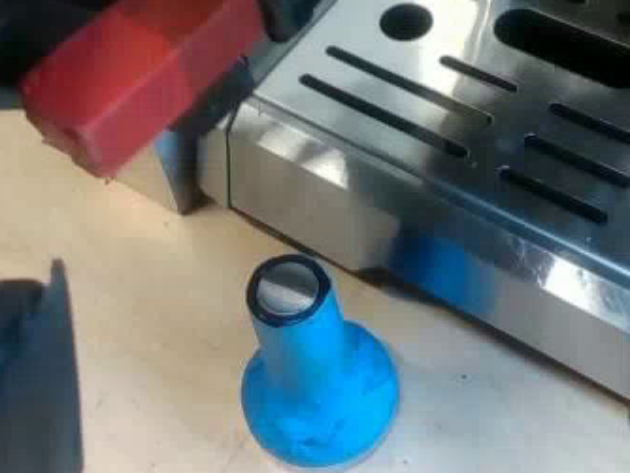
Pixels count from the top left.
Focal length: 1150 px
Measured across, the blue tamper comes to 4.5 cm.
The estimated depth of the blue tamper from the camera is 34.0 cm.
